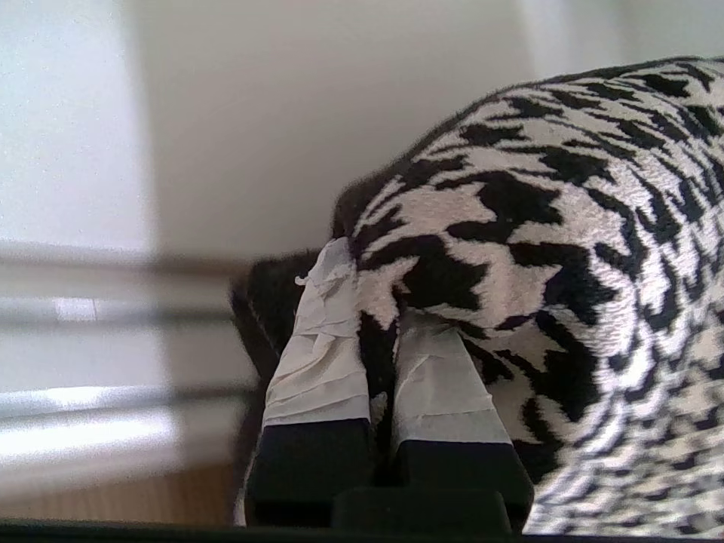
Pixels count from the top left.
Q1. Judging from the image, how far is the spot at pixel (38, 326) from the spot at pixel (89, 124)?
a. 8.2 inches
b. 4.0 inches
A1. b

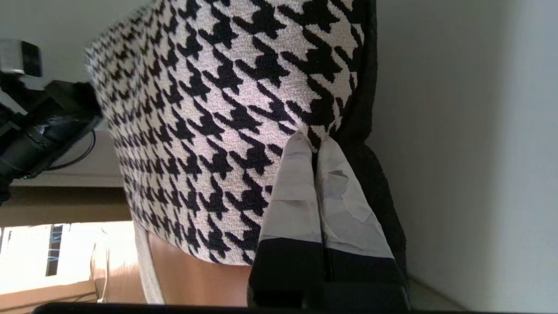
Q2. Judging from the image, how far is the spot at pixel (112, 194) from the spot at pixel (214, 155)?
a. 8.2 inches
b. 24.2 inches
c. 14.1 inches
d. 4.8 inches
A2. b

